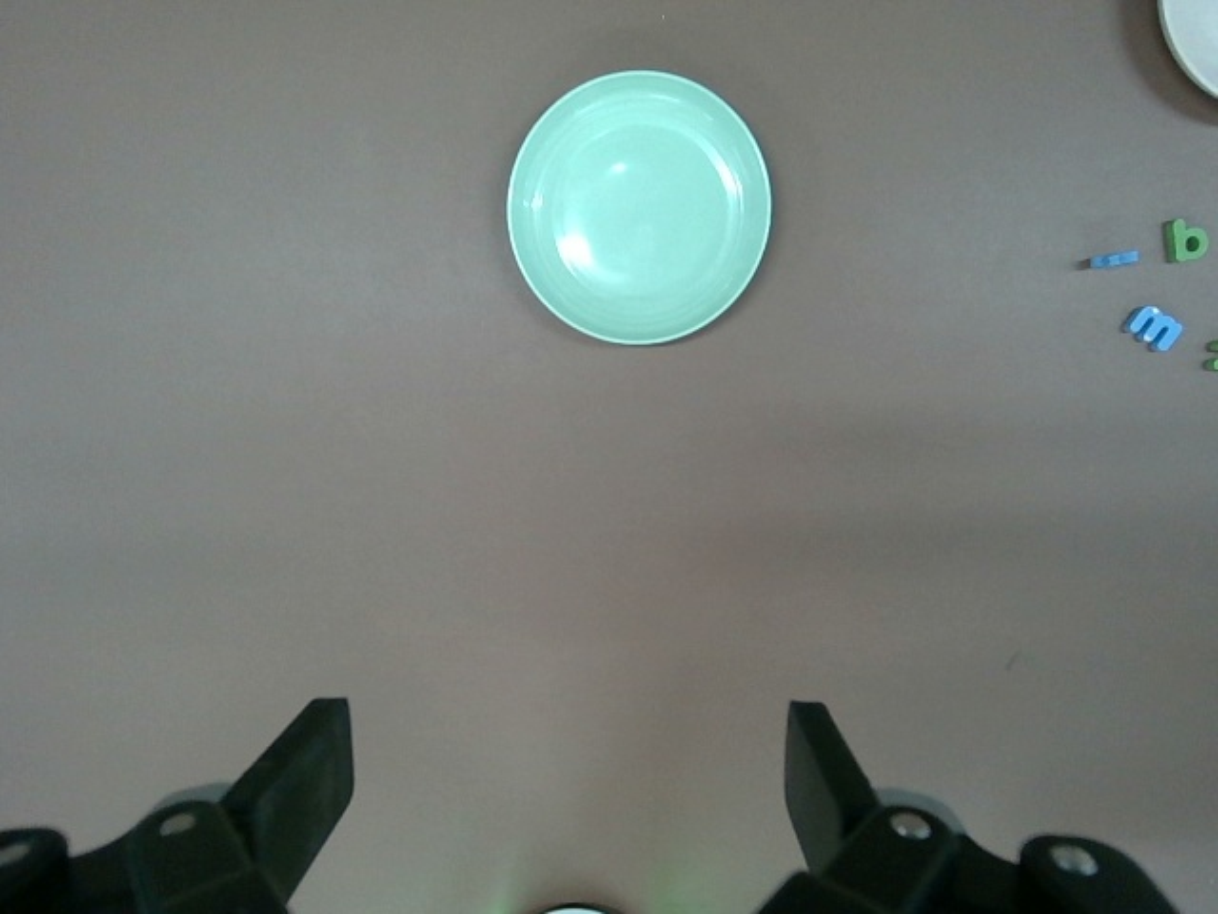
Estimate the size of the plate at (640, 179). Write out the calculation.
Physical size ≈ 19.9 cm
Edge pixels: (638, 71), (638, 343)
Size in the image = 343 − 71 = 272 px
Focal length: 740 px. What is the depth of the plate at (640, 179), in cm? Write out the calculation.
Depth = focal length × physical size ÷ size in the image = 740 × 19.9 ÷ 272 = 54.1 cm
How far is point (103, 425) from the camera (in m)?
0.623
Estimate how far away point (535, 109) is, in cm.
57.0
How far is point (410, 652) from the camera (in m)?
0.650
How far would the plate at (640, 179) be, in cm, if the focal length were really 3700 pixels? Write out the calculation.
Depth = focal length × physical size ÷ size in the image = 3700 × 19.9 ÷ 272 = 270.7 cm
